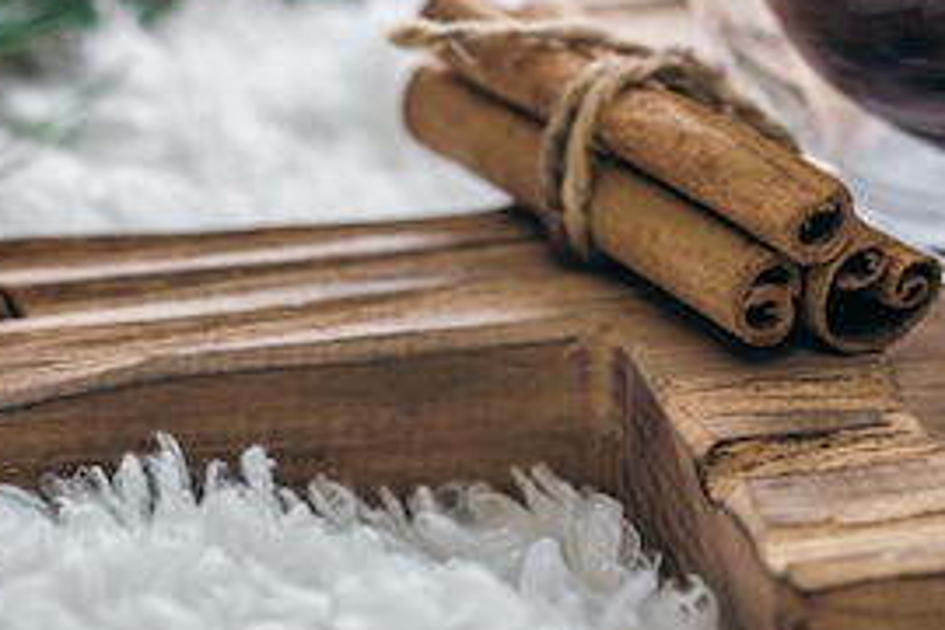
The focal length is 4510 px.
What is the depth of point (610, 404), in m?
0.47
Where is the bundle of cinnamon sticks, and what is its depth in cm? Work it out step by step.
Location: (659, 183)
Edge pixels: (400, 36), (911, 323)
Size in pixels = √((911 − 400)² + (323 − 36)²) = 586 px
Real size ≈ 6.2 cm
Distance = focal length × real size ÷ size in pixels = 4510 × 6.2 ÷ 586 = 47.7 cm
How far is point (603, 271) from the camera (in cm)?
48.4
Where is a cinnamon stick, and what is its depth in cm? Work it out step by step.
Location: (663, 134)
Edge pixels: (421, 8), (848, 232)
Size in pixels = √((848 − 421)² + (232 − 8)²) = 482 px
Real size ≈ 5.1 cm
Distance = focal length × real size ÷ size in pixels = 4510 × 5.1 ÷ 482 = 47.7 cm
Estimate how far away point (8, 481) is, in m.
0.46
